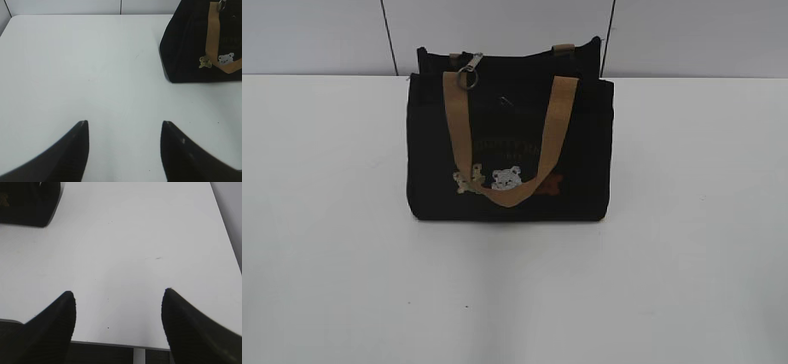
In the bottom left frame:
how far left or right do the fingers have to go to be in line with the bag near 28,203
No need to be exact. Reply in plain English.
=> The left/right displacement of the bag near 28,203 relative to the tool tip is 19 centimeters left.
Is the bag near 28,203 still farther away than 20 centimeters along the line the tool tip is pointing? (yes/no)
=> Yes.
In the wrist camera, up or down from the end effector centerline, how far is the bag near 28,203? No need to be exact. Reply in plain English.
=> Relative to where the jaws point in the wrist view, the bag near 28,203 is 3 centimeters up.
